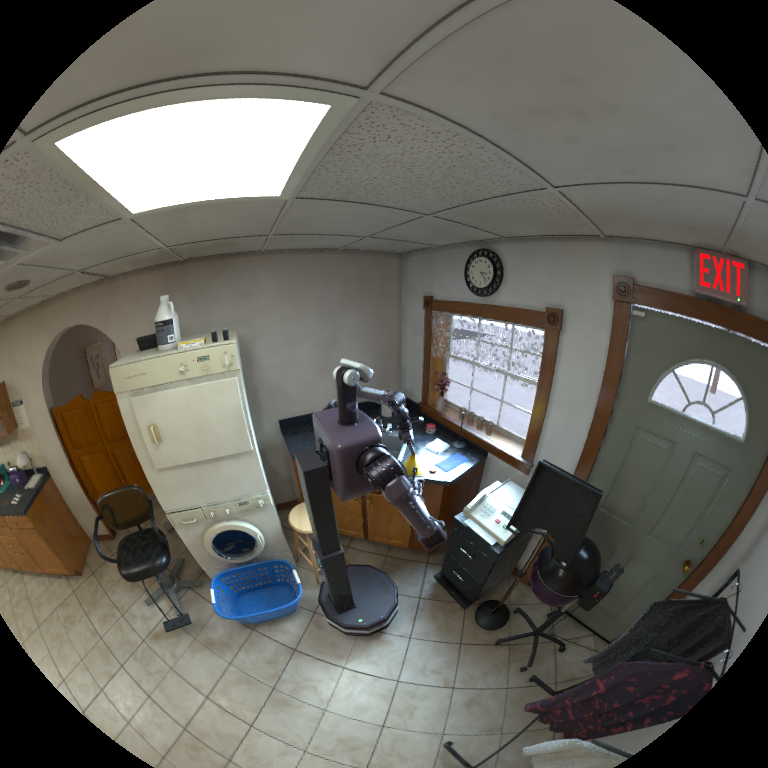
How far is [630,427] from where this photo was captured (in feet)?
2.931

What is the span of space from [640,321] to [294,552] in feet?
9.124

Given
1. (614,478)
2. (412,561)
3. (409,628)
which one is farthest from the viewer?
(412,561)

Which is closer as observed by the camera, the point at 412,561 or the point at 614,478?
the point at 614,478

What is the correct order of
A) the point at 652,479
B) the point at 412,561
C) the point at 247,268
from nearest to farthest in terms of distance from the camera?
the point at 652,479 → the point at 247,268 → the point at 412,561

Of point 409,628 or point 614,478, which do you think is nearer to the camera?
point 614,478

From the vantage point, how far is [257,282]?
1.737 m

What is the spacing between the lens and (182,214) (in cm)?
64.4

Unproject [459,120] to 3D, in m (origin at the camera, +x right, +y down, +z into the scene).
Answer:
(0.145, -0.505, 0.326)

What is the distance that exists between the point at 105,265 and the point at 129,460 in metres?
1.618

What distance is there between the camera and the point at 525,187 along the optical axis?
1.936ft

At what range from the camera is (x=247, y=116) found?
25.9cm

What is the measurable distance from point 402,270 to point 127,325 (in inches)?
91.97

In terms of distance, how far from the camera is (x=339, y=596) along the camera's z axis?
45.20 inches

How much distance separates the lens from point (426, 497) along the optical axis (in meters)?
1.668

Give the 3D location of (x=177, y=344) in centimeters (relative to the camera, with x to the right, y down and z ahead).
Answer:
(-96.7, -18.5, 99.7)

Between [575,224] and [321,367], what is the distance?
2.008 meters

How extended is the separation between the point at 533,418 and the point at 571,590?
38.74 inches

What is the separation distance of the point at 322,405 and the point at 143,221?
1.933 meters

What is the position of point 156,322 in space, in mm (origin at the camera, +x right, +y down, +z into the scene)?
(-1093, -296, 949)

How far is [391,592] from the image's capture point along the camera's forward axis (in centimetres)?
136.9

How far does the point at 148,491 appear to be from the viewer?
65.16 inches
